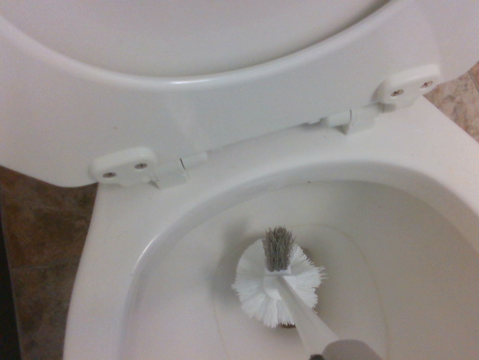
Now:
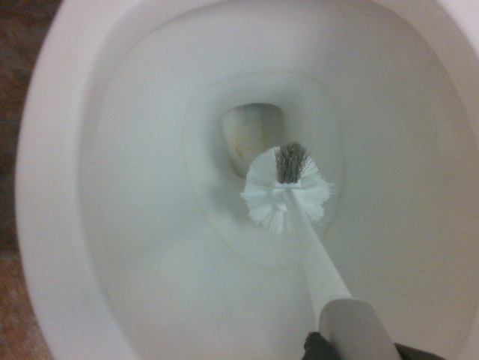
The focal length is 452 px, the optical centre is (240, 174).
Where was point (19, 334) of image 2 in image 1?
out of view
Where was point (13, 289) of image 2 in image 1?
out of view
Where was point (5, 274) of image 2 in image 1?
out of view
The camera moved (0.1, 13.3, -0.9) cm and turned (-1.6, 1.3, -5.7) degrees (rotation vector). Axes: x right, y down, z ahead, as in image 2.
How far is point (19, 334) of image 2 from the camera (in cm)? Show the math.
In image 1: out of view, so can't triangulate
Estimated depth ≈ 60.1 cm
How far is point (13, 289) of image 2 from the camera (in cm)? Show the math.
In image 1: out of view, so can't triangulate
Estimated depth ≈ 61.6 cm
